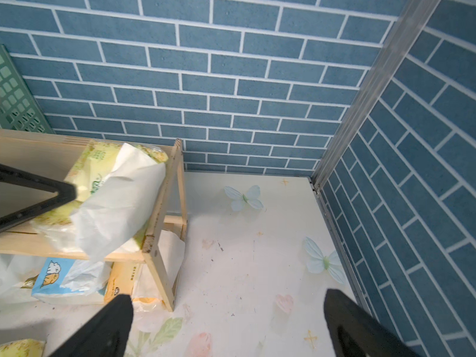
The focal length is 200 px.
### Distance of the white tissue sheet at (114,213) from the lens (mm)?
About 189mm.

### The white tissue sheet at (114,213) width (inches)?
About 2.2in.

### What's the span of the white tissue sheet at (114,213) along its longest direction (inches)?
About 4.6in.

